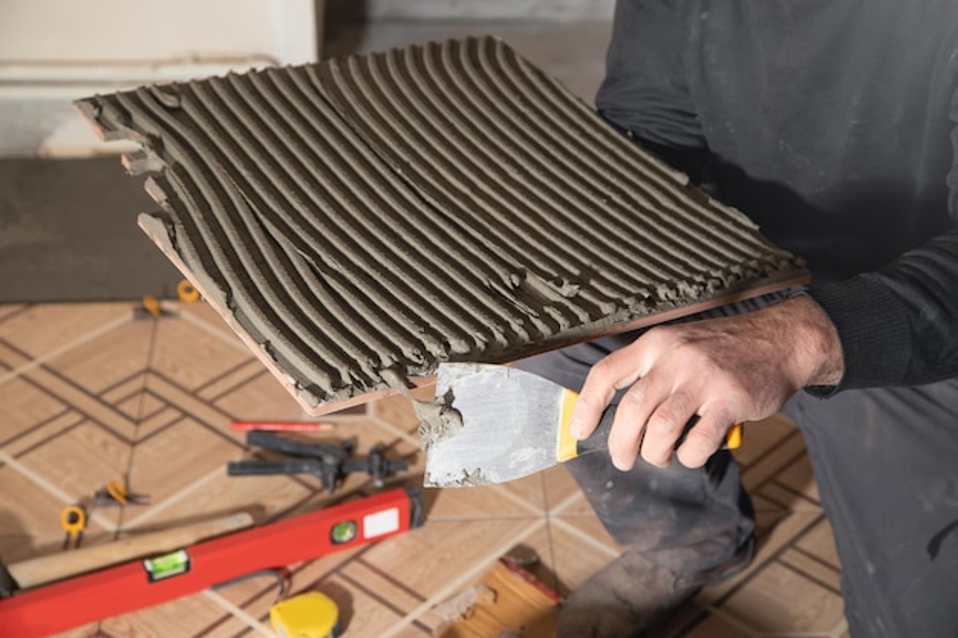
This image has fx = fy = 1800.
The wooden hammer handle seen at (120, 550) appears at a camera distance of 161 centimetres.
